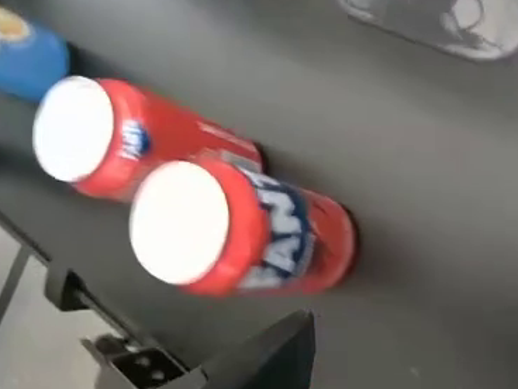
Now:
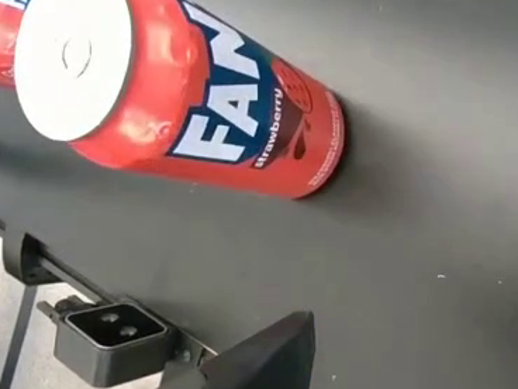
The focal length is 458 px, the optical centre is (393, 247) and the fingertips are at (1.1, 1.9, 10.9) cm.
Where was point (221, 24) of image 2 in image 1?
[279, 196]
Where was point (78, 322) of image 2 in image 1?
[117, 363]
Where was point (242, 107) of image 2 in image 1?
[287, 255]
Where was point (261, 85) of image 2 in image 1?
[302, 236]
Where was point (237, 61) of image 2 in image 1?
[287, 224]
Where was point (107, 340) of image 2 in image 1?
[141, 383]
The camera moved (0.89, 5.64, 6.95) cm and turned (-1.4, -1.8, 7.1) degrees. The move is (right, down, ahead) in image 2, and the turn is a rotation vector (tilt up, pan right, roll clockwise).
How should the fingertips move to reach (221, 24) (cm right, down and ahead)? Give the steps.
Same point in image 1: (279, 196)
Lens distortion: small
With the camera's turn undone = (279, 196) rotated by (1.4, 1.8, -7.1) degrees = (288, 199)
Parallax in y = 199 − 24 = 175 px
Pixels from centre = 199 − 247 = -48 px
Depth = (focal length × move down − pixels from centre × move ahead) / parallax = (458 × 5.64 − (-48) × 6.95) / 175 = (2583.12 − (-333.6)) / 175 = 2916.72 / 175 = 16.7 cm
Right of the camera = (x − centre x) × depth / focal length = (221 − 393) × 16.7 / 458 = -6.3 cm
Down from the camera = (y − centre y) × depth / focal length = (24 − 247) × 16.7 / 458 = -8.1 cm
From the fingertips = (right, down, depth) − fingertips = (-6.3, -8.1, 16.7) − (1.1, 1.9, 10.9) = (-7.4, -10.0, 5.8) cm
Between the fingers? no
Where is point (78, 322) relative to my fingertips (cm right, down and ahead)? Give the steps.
Same point in image 1: (117, 363)
Lens distortion: small
With the camera's turn undone = (117, 363) rotated by (1.4, 1.8, -7.1) degrees = (153, 381)
Parallax in x = 153 − 78 = 75 px
Pixels from centre = 153 − 393 = -240 px
Depth = (focal length × move right − pixels from centre × move ahead) / parallax = (458 × 0.89 − (-240) × 6.95) / 75 = (407.62 − (-1668)) / 75 = 2075.62 / 75 = 27.7 cm
Right of the camera ≈ -19.3 cm
Down from the camera ≈ 4.6 cm
From the fingertips = (right, down, depth) − fingertips = (-19.3, 4.6, 27.7) − (1.1, 1.9, 10.9) = (-20.4, 2.7, 16.8) cm
Between the fingers? no
